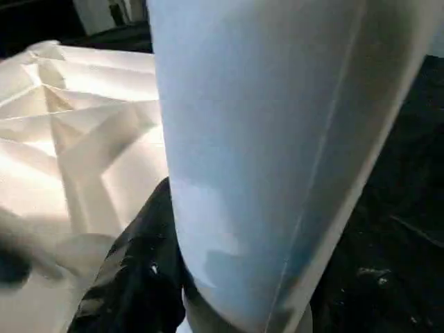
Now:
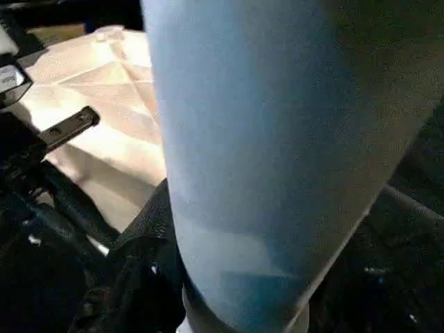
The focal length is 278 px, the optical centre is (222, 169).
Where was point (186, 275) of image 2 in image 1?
on the gripper
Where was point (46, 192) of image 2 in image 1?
out of view
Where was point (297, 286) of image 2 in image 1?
on the gripper
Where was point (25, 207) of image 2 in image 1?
out of view
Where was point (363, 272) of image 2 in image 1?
on the gripper
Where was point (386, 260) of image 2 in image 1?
on the gripper
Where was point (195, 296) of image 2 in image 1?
on the gripper
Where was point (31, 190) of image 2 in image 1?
out of view
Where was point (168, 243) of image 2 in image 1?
on the gripper
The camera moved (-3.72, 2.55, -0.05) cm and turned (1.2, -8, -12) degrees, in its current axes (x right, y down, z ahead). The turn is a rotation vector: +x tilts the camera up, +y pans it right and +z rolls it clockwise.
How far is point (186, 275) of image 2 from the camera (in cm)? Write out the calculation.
Match in image 1: it moves with the camera, so can't triangulate
Depth ≈ 7.7 cm
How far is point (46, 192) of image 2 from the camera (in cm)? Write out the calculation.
Match in image 1: out of view, so can't triangulate
Depth ≈ 18.5 cm
